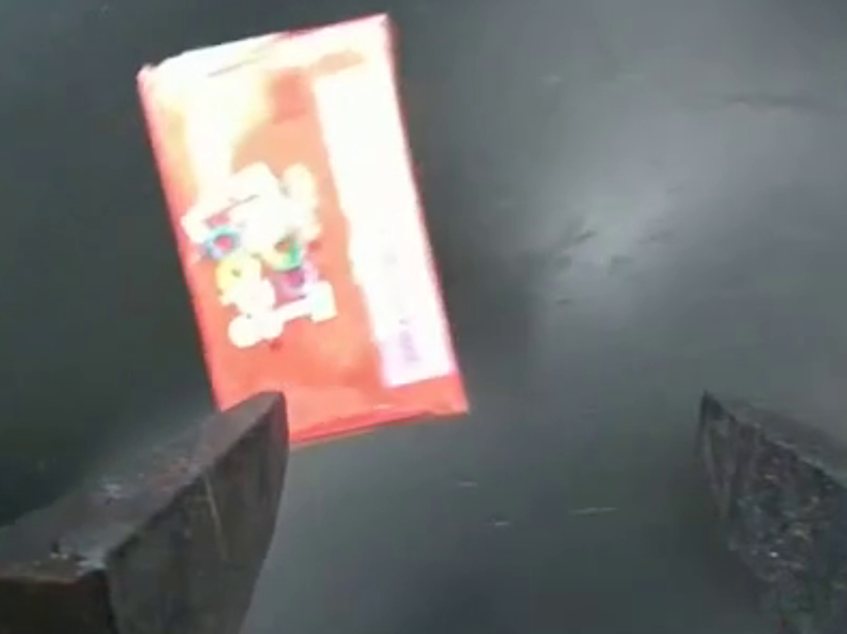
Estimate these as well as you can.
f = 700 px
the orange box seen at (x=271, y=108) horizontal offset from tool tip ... Left: 0.038 meters.
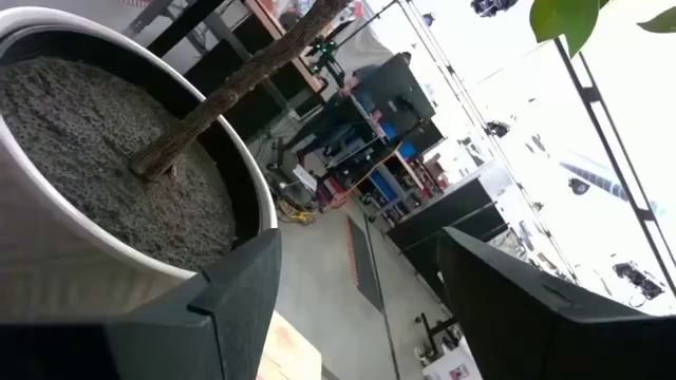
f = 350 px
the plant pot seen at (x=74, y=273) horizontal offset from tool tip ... Left: 0.091 meters.
